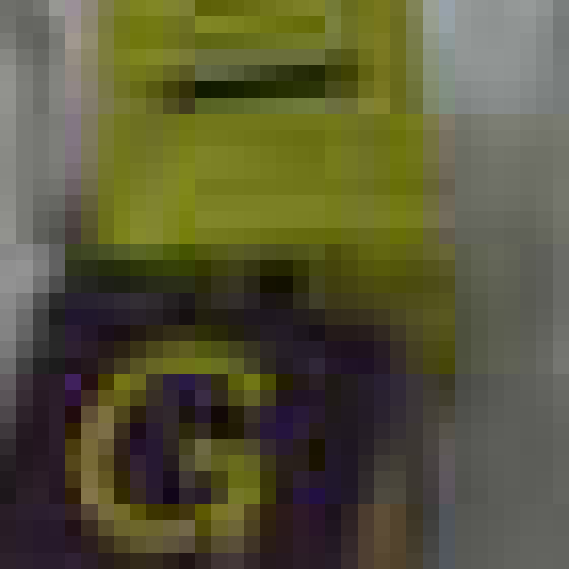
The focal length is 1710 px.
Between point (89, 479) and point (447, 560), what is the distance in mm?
48

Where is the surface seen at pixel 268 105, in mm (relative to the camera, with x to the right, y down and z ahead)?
(-2, -18, 176)

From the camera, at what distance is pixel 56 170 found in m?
0.172

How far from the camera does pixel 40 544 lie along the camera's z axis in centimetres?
15.6

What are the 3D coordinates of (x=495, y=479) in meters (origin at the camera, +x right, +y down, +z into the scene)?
(0.024, 0.022, 0.192)

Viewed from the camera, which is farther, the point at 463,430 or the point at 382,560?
the point at 463,430

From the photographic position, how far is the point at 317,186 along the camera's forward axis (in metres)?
0.171

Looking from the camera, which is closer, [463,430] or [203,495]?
[203,495]

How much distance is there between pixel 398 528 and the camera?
173mm

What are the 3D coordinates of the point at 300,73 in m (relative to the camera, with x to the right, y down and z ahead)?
(0.002, -0.022, 0.177)

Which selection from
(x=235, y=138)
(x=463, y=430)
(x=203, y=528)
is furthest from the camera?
(x=463, y=430)

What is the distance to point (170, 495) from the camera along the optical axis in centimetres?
15.6

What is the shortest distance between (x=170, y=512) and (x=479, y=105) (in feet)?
0.271

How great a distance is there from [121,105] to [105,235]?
0.051 feet

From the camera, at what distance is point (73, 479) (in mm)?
158

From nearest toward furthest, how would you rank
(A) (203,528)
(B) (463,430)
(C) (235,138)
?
(A) (203,528), (C) (235,138), (B) (463,430)

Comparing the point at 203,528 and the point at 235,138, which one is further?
the point at 235,138

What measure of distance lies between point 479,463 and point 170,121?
2.08 inches

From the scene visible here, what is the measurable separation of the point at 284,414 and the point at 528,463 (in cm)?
4.4

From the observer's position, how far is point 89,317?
16.7 centimetres

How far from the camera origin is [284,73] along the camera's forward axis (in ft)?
0.583

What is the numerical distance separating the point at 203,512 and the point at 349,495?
0.013 meters

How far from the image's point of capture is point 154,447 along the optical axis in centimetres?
15.9
